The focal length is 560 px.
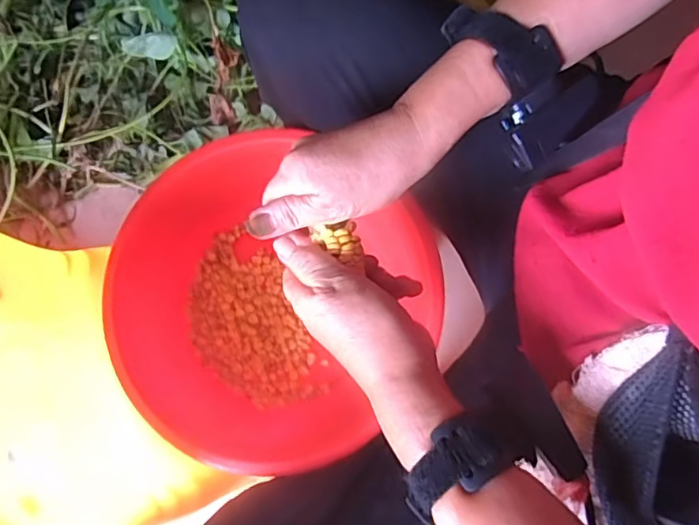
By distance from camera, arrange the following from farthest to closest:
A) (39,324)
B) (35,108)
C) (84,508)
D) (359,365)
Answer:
(35,108) → (39,324) → (84,508) → (359,365)

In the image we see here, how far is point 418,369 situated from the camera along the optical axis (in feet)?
1.042

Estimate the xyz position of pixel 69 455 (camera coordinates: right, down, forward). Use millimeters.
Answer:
(-200, 137, 402)

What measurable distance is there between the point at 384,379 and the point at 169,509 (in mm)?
255

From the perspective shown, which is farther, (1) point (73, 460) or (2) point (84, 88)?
(2) point (84, 88)

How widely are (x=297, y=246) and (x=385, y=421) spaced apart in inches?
4.92

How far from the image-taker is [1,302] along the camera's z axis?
1.323 ft

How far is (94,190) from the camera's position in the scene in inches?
33.36

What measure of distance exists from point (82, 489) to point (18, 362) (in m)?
0.100

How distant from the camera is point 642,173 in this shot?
298 mm

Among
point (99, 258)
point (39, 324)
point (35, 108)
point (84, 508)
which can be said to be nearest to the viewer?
point (84, 508)

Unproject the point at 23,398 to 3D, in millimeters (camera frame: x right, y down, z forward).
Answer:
(-227, 94, 393)

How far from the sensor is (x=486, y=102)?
0.345 meters

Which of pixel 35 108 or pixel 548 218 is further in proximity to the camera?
pixel 35 108

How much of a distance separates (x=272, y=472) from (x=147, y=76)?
0.684m

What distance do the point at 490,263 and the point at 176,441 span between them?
0.966ft

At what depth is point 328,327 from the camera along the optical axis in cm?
33.8

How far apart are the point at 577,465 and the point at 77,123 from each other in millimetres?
830

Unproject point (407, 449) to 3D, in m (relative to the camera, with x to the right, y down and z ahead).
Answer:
(0.031, 0.100, 0.303)

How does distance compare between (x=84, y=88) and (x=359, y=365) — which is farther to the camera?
(x=84, y=88)

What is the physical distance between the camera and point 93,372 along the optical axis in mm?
481

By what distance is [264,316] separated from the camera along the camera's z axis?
543 millimetres

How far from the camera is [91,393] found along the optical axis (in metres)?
0.465
